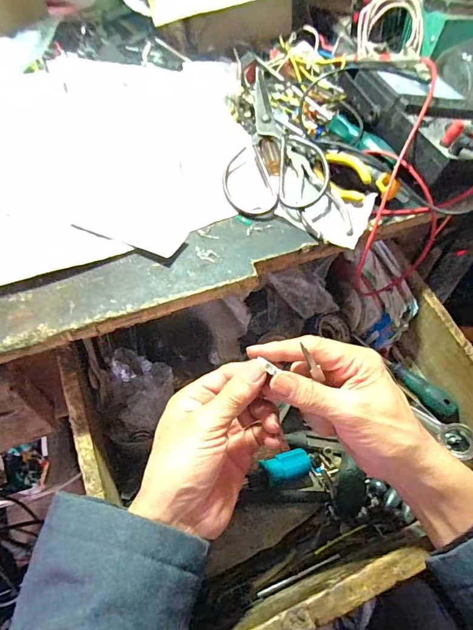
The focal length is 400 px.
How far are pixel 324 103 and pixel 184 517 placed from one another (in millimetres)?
467

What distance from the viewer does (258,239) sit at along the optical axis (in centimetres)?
36.3

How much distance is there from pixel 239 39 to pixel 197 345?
395mm

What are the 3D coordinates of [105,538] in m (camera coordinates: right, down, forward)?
(-0.084, 0.142, 0.254)

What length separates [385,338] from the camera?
479 mm

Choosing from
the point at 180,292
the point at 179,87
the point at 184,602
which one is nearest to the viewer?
the point at 184,602

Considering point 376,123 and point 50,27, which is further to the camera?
point 50,27

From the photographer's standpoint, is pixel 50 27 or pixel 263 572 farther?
pixel 50 27

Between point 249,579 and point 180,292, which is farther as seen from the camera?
point 249,579

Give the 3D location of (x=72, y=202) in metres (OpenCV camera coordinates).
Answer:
(-0.156, -0.108, 0.378)

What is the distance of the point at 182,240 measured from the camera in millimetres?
353

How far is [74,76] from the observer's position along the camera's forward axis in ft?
1.560

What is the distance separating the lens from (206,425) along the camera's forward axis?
274 mm

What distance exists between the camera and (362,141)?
16.43 inches

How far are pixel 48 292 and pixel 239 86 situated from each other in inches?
12.81

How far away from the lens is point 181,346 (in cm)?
44.7

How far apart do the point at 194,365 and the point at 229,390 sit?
156 mm

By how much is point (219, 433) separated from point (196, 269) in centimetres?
13.8

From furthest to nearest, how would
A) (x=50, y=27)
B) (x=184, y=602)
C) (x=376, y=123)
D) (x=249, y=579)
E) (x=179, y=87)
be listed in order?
1. (x=50, y=27)
2. (x=179, y=87)
3. (x=376, y=123)
4. (x=249, y=579)
5. (x=184, y=602)

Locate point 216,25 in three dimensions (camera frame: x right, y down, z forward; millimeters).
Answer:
(-25, -365, 501)

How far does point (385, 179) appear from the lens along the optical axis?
377 millimetres

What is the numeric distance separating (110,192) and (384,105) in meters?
0.290

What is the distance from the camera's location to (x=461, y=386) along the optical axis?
1.390 feet
